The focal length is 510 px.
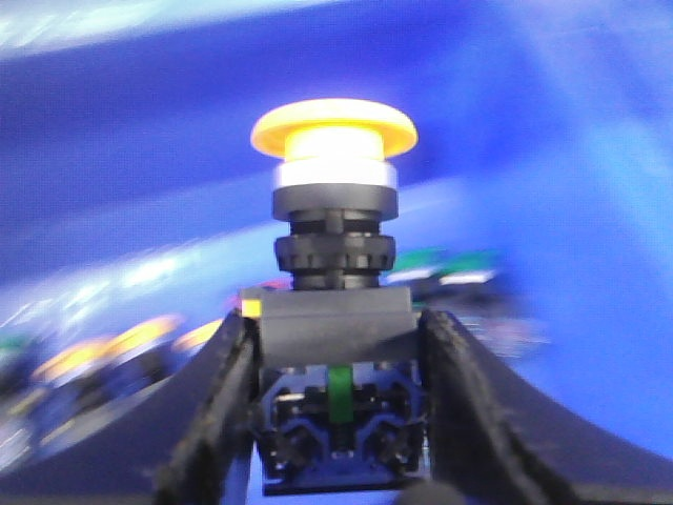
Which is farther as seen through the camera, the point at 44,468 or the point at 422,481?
the point at 422,481

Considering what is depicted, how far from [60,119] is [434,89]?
0.24m

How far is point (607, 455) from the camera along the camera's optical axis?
0.223 ft

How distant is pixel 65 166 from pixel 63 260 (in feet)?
0.27

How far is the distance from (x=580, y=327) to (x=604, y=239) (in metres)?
0.06

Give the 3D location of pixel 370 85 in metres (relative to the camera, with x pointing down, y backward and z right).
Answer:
(-0.103, -0.373, 0.024)

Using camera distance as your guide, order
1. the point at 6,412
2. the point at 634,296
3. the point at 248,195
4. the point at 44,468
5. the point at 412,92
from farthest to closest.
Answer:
the point at 248,195 > the point at 412,92 > the point at 6,412 > the point at 634,296 > the point at 44,468

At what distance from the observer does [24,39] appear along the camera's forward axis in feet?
0.89

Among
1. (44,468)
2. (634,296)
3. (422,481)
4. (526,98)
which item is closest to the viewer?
(44,468)

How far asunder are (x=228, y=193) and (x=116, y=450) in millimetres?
361

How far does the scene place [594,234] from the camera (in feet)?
0.85

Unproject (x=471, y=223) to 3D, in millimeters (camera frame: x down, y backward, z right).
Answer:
(-4, -366, 95)

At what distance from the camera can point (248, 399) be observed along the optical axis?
0.11 meters

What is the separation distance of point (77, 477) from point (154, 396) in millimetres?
25

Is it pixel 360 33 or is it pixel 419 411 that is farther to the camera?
pixel 360 33

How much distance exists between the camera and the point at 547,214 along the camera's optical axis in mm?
288

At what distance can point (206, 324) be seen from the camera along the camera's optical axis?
37.4cm

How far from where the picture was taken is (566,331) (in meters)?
0.30

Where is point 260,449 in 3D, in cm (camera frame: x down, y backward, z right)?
(4.7, -11.0, -1.6)

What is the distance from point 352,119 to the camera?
0.372 feet

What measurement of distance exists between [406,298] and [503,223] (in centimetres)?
23.5

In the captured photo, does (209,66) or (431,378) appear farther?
(209,66)

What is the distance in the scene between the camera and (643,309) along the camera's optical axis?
0.790ft
